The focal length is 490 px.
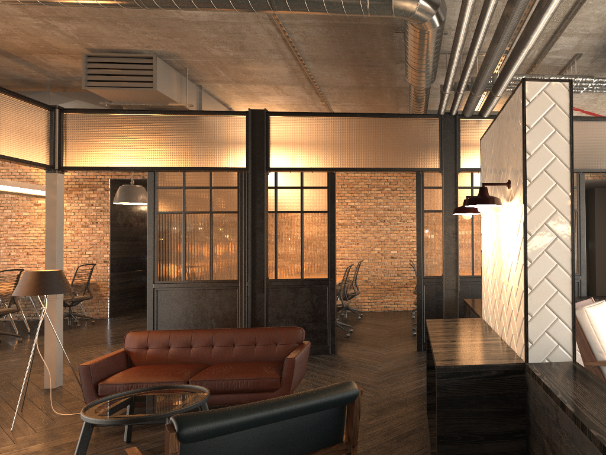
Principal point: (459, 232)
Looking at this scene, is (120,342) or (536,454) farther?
(120,342)

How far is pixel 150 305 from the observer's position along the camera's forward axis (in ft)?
19.3

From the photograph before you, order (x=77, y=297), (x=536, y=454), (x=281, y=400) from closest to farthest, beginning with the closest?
1. (x=281, y=400)
2. (x=536, y=454)
3. (x=77, y=297)

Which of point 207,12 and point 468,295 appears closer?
point 207,12

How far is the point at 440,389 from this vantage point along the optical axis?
218 cm

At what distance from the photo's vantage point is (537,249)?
2228 mm

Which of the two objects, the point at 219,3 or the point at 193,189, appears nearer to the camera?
the point at 219,3

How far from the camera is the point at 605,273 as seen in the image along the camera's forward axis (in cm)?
1198

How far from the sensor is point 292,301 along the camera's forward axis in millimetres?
6071

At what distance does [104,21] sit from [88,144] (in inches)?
64.1

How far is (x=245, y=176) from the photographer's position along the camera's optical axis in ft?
19.8

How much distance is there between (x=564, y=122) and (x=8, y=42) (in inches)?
191

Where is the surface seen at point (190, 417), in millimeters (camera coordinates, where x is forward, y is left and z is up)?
(1675, 911, -629)

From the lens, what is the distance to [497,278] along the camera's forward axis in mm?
2917

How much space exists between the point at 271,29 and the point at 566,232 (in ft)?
10.2

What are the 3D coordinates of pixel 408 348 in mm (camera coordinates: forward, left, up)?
(6367, 648, -1501)

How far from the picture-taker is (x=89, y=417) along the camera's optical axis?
288cm

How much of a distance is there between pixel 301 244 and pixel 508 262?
4129 millimetres

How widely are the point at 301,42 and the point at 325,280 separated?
9.58 ft

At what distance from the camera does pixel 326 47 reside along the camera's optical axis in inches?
171

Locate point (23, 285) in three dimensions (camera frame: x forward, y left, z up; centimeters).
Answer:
(385, 341, -41)

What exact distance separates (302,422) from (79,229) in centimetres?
987

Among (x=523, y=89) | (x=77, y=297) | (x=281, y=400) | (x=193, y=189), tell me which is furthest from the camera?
(x=77, y=297)
